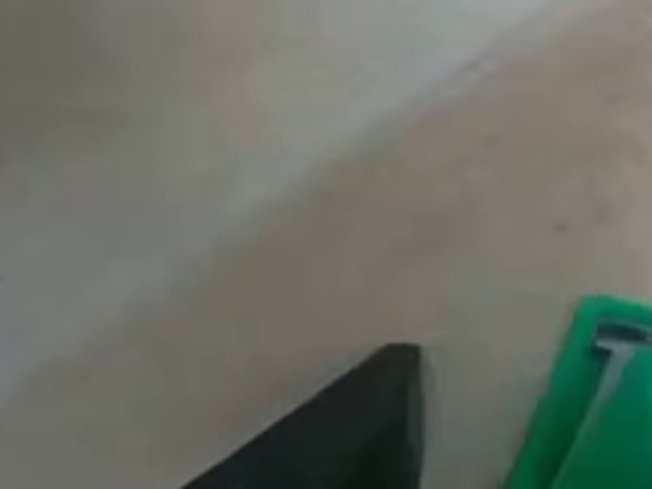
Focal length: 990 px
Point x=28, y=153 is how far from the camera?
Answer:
around 0.093 m
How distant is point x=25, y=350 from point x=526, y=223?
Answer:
around 0.051 m
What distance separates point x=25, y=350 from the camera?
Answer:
around 0.099 m
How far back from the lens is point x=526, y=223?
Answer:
around 0.105 m
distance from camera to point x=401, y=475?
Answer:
around 0.095 m
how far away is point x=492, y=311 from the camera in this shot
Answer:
around 0.108 m
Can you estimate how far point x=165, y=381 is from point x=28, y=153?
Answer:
around 0.026 m
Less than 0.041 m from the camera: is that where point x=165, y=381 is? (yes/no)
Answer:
no
